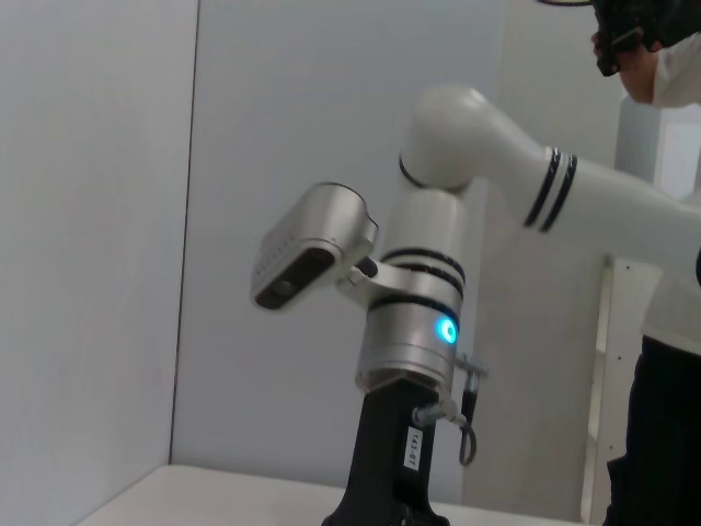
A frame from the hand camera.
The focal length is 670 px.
**Can you tell me whether the spot at pixel (x=46, y=471) or the spot at pixel (x=593, y=449) is closer to the camera? Format: JSON**
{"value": "spot at pixel (x=46, y=471)"}

**Can you tell me whether the spot at pixel (x=514, y=94) or the spot at pixel (x=365, y=18) is closer to the camera? Format: JSON**
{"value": "spot at pixel (x=365, y=18)"}

**Can you tell me whether the spot at pixel (x=214, y=509) or the spot at pixel (x=162, y=434) is closer to the camera? Format: JSON**
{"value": "spot at pixel (x=214, y=509)"}

**The spot at pixel (x=379, y=70) — depth in millimeters? Format: JSON**
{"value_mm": 824}

